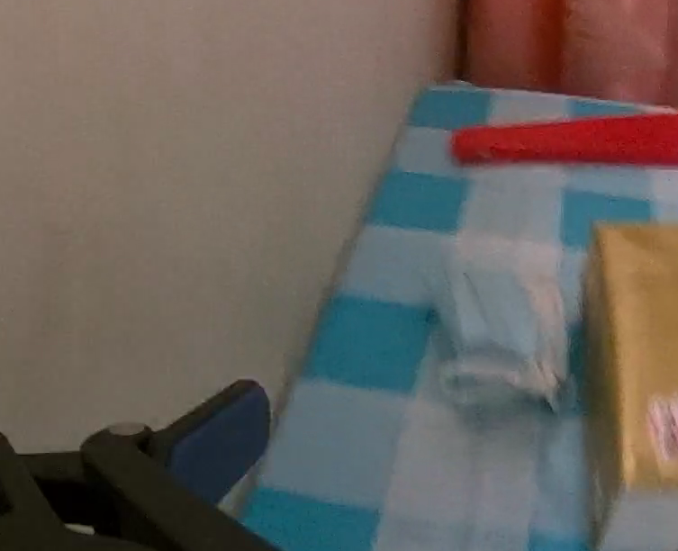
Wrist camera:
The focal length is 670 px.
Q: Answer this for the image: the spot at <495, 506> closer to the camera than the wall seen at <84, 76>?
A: no
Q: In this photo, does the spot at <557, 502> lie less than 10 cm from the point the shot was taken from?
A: no
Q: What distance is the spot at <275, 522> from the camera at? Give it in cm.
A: 25.0 cm
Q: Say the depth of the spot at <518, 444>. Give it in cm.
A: 26.1 cm
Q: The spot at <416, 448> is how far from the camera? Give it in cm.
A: 26.7 cm
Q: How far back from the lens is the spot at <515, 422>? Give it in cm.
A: 26.9 cm
